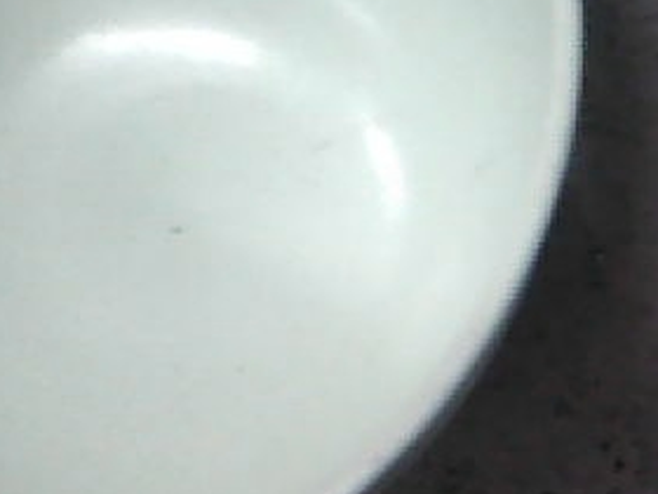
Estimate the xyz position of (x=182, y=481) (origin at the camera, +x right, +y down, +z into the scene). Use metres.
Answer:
(-0.021, 0.034, 0.167)

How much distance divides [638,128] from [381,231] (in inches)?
1.70

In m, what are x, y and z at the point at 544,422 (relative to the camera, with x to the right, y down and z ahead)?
(0.031, 0.025, 0.165)

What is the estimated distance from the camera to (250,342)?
0.582 feet

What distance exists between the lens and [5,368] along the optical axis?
183 millimetres

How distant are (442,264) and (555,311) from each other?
20 millimetres

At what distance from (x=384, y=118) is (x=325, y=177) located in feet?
0.044

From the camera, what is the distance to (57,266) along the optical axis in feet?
0.621

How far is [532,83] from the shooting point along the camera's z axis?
12.9 centimetres

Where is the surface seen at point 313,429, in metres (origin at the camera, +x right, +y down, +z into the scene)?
(-0.002, 0.026, 0.167)

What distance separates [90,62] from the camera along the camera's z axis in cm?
19.7

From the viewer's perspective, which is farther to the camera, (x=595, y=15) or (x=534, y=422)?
(x=595, y=15)

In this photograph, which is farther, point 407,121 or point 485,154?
point 407,121

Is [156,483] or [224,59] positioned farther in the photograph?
[224,59]

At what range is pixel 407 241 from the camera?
0.174 meters

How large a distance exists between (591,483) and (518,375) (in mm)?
19

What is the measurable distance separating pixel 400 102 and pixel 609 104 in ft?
0.112

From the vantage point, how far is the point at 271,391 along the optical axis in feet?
0.567

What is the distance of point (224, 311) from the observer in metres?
0.181

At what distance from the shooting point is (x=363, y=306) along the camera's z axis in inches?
6.86

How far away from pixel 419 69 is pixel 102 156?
0.057m
